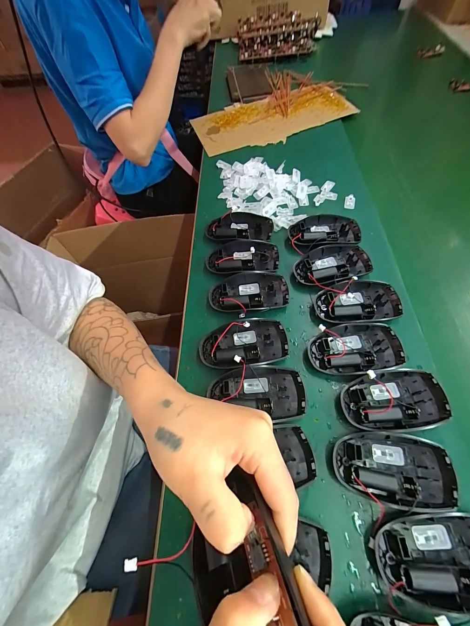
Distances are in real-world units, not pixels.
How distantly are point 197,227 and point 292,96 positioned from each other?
0.476 m

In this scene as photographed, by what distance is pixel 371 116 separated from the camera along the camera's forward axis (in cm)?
102.1

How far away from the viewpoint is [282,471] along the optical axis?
0.508 ft

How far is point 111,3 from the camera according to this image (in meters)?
0.469

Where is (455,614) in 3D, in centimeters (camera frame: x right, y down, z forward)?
(16.1, 21.9, 18.9)

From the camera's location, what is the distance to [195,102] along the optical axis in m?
0.950

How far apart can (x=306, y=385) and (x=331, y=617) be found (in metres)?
0.187

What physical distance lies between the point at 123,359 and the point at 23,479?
0.359ft

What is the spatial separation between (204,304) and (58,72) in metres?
0.549

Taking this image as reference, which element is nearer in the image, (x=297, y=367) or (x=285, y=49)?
(x=297, y=367)

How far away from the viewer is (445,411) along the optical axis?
0.263 m

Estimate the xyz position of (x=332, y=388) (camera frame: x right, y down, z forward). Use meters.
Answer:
(0.110, 0.085, 0.293)

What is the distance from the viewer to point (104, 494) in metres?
0.322

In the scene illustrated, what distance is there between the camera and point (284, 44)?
0.759 m

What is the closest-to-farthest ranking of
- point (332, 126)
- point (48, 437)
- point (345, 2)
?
point (48, 437)
point (332, 126)
point (345, 2)

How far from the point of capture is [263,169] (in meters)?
0.493

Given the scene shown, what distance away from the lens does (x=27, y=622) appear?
9.42 inches

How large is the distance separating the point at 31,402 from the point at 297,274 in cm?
31.9

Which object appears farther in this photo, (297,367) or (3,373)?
(297,367)

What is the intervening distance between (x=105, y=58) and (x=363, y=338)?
62.2 cm

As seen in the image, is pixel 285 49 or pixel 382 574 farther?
pixel 285 49

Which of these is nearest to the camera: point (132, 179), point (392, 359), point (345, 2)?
point (392, 359)

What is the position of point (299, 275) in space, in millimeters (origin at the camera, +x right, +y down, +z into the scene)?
(91, -52, 362)
